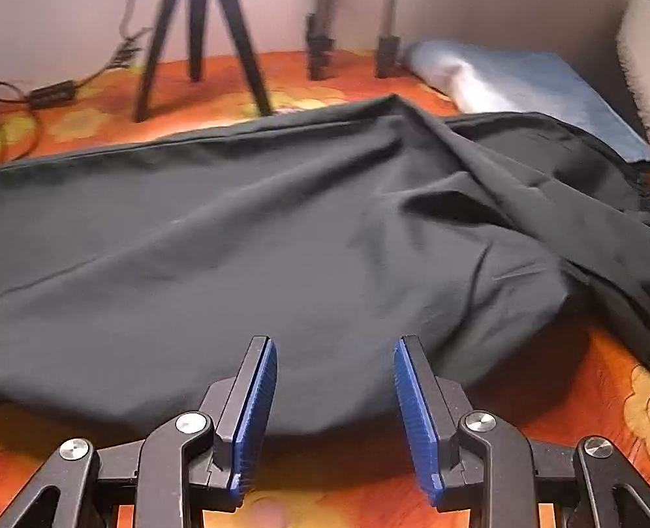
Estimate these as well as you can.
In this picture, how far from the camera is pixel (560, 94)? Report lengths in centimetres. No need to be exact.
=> ~37 centimetres.
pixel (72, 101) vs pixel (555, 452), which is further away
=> Pixel (72, 101).
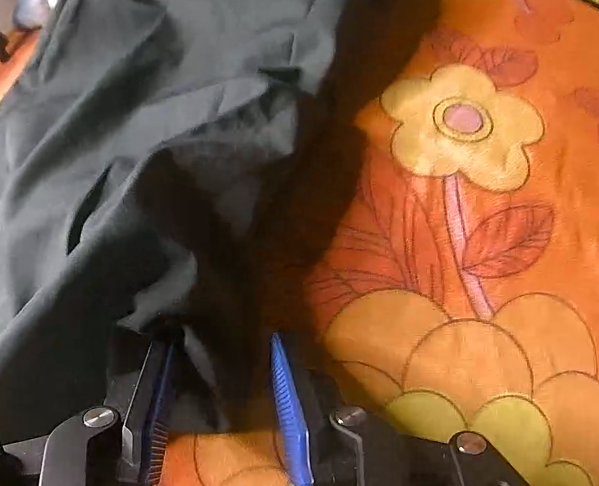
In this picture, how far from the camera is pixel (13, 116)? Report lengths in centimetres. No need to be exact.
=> ~20 centimetres.
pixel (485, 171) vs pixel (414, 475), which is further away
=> Pixel (485, 171).
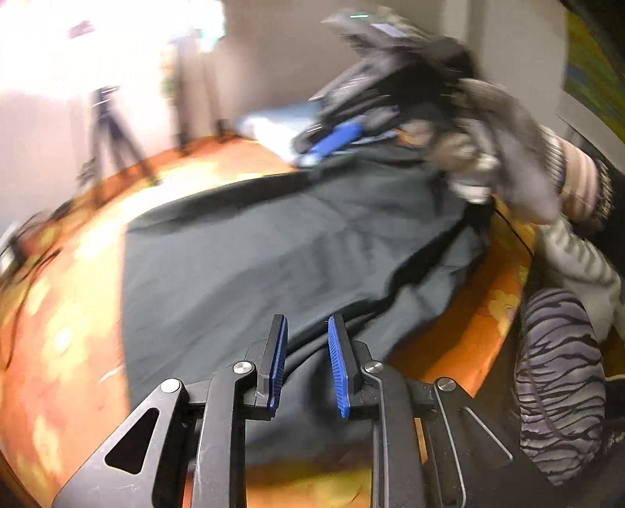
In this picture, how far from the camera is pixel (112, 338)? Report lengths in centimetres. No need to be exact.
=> ~14 centimetres.
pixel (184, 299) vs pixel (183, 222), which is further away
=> Pixel (183, 222).
